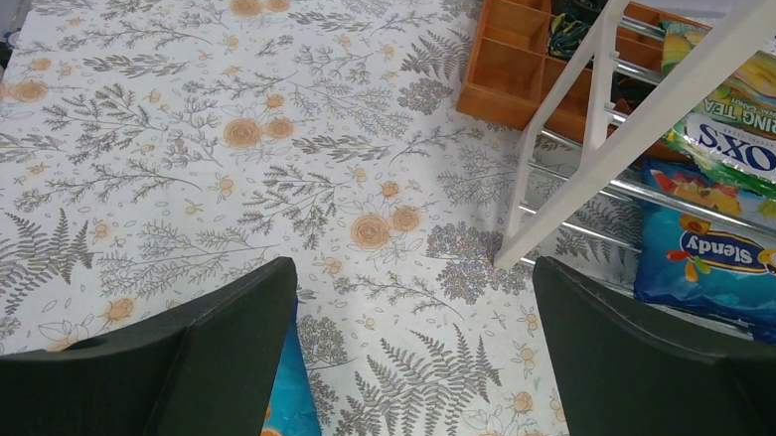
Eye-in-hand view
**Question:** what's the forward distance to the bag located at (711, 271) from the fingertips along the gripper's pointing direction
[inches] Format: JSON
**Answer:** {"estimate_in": 5.5}

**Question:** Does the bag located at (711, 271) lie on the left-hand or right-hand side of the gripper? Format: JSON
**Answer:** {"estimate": "right"}

